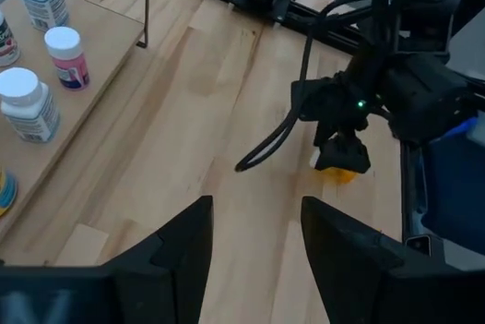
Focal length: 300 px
For someone facing the lens head-on, which arm, right or left, could reach the small white bottle at (x=28, y=106) without crossing their body?
right
With col = 1 - int(2 * x / width), which index would the white-capped bottle at (x=53, y=13) get, column 0 or column 1?
column 1
